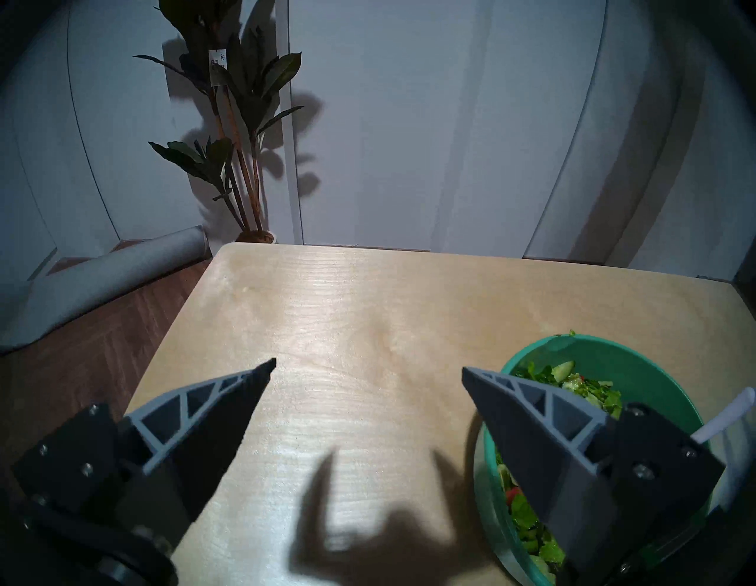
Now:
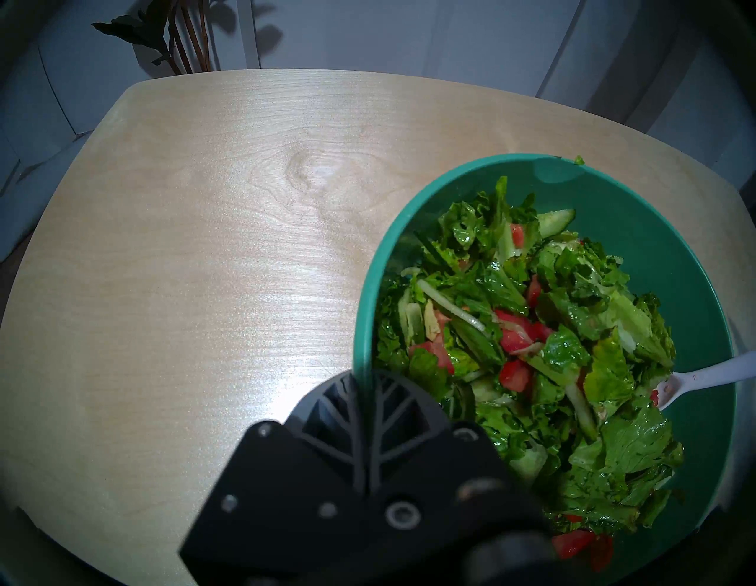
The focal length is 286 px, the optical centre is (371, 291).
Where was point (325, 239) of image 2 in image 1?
[411, 400]
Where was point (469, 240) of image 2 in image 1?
hidden
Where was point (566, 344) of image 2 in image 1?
hidden
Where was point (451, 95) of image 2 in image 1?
[482, 270]
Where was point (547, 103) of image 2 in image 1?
[555, 265]
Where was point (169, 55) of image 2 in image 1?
[226, 193]
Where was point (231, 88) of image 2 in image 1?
[317, 265]
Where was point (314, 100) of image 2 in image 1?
[383, 280]
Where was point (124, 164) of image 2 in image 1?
[237, 325]
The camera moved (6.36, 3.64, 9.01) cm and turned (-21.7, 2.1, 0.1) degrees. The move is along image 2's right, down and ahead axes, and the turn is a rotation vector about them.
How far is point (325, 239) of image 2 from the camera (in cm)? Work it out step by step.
Same point in image 1: (411, 400)
Lens distortion: small
With the camera's turn undone = (411, 400) rotated by (21.7, -2.1, -0.1) degrees = (398, 287)
Parallax in x = 398 - 325 = 73 px
Pixels from centre = 398 - 371 = 27 px
Depth = (focal length * move right - pixels from centre * move ahead) / parallax = (286 * 6.36 - 27 * 9.01) / 73 = (1818.96 - 243.27) / 73 = 1575.69 / 73 = 21.6 cm
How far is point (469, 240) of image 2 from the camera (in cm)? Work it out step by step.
Same point in image 1: hidden, so can't triangulate
Estimated depth: about 14.8 cm
